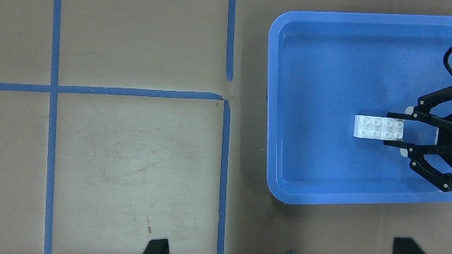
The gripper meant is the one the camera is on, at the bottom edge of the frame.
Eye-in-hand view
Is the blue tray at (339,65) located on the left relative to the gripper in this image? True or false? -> False.
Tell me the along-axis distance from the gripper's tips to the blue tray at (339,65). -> 39 centimetres forward.
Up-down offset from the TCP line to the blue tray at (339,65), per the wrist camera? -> That's 8 centimetres up, gripper frame.
